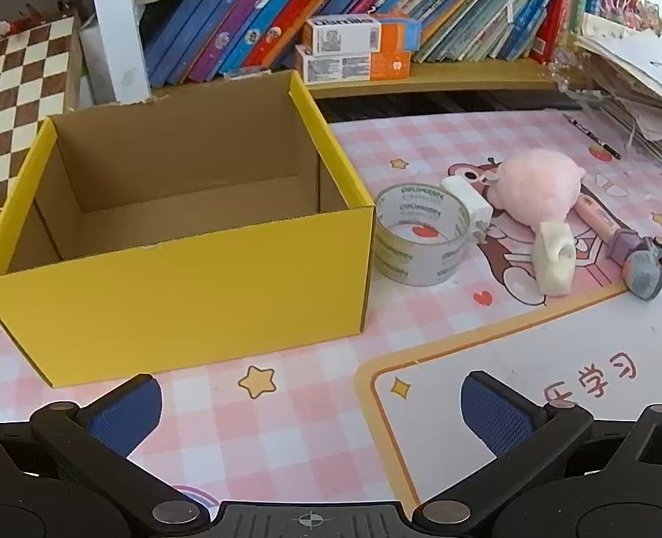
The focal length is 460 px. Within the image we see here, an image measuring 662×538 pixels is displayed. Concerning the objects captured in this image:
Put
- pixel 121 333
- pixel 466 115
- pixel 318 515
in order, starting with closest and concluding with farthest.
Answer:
pixel 318 515
pixel 121 333
pixel 466 115

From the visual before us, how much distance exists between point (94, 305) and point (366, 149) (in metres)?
0.370

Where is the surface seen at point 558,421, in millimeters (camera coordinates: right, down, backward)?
(48, 32, -86)

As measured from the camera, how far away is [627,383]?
1.014 ft

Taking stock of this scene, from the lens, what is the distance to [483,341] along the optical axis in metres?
0.341

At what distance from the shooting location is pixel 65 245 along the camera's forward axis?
0.368 metres

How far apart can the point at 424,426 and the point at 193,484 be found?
15.5 cm

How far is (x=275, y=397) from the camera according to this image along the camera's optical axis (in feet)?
1.001

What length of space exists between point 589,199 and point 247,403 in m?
0.403

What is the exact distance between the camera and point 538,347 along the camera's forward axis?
33.6 cm

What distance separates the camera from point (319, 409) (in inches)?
11.79

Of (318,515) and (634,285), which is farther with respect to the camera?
(634,285)

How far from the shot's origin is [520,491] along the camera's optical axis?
66 millimetres

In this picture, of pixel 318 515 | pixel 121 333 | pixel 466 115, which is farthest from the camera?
pixel 466 115

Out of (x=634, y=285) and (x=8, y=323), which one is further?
(x=634, y=285)

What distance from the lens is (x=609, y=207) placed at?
1.541ft

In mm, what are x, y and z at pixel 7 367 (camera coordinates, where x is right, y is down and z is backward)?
(-263, 82, -304)

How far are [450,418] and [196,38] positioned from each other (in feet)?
1.732

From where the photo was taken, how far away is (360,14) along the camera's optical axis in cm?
54.8

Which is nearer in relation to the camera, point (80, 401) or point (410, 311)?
point (80, 401)

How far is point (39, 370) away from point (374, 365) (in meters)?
0.245

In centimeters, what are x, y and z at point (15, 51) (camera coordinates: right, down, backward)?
(-38.4, -26.7, -42.0)

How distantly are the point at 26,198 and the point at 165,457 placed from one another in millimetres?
216
